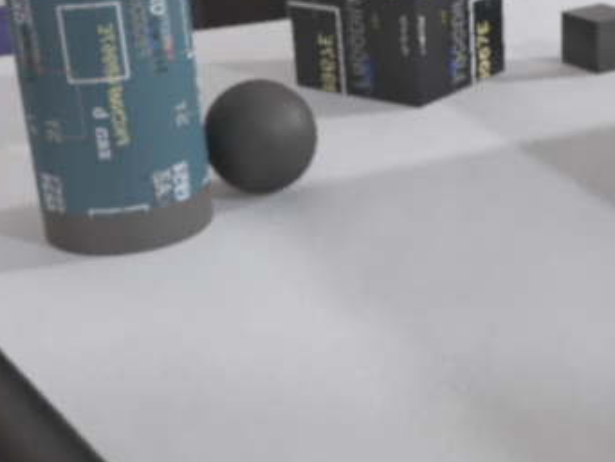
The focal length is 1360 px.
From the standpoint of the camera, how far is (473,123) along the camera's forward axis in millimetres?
578

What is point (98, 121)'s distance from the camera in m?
0.458

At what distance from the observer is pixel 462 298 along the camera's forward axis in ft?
1.380

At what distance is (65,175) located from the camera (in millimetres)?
469

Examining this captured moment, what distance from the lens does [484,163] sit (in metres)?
0.532

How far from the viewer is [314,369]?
0.388 meters
